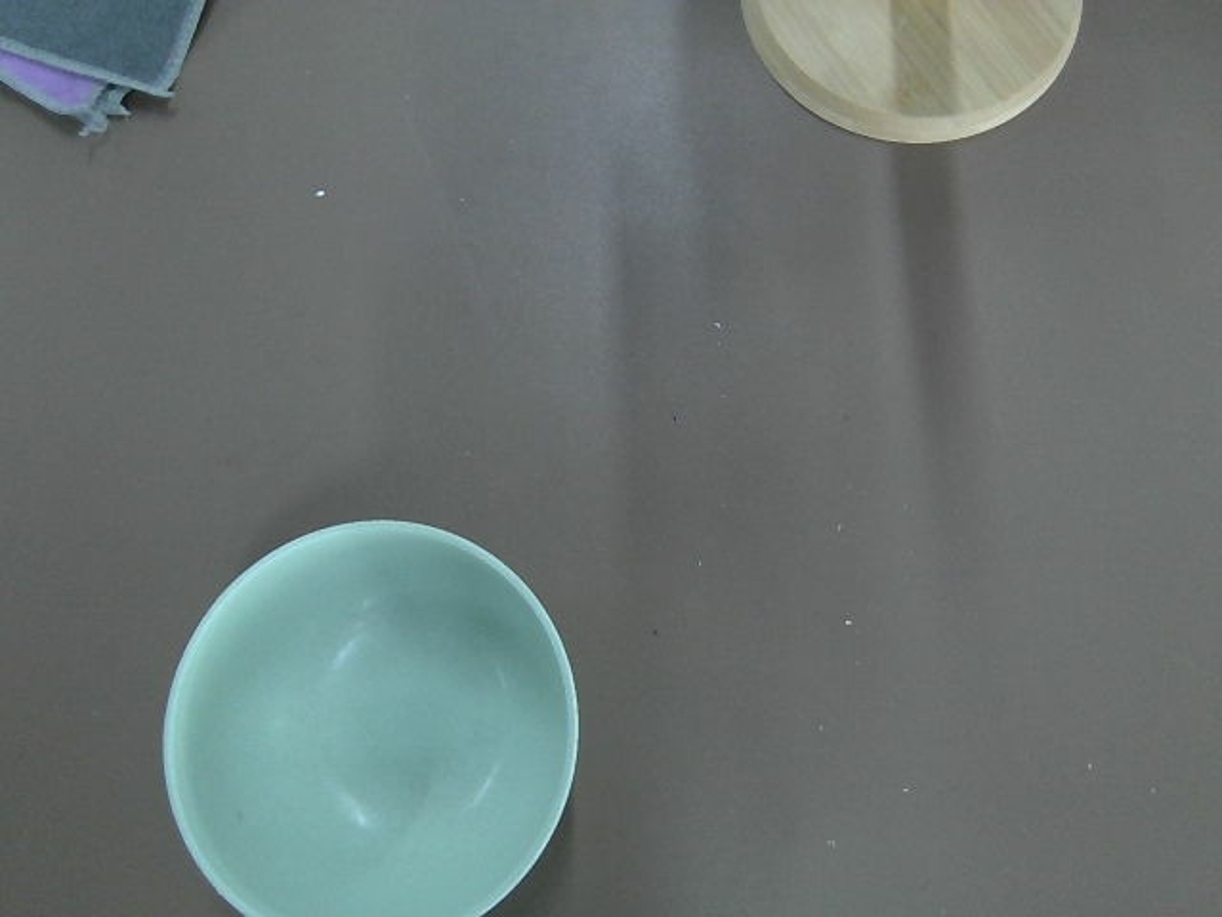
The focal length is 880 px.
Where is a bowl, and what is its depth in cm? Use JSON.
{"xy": [371, 715], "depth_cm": 33.6}
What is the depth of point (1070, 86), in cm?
38.8
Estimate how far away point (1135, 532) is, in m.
0.348
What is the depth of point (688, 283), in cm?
37.4
